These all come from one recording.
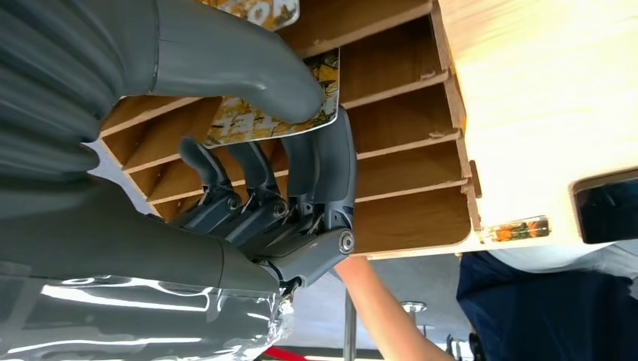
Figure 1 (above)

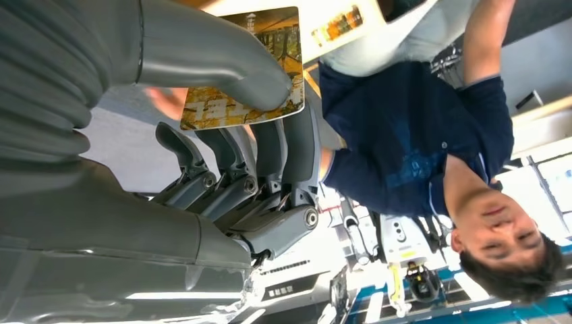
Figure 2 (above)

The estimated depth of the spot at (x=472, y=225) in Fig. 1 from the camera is 14.4 cm.
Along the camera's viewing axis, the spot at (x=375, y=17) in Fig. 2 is 30.9 cm out.
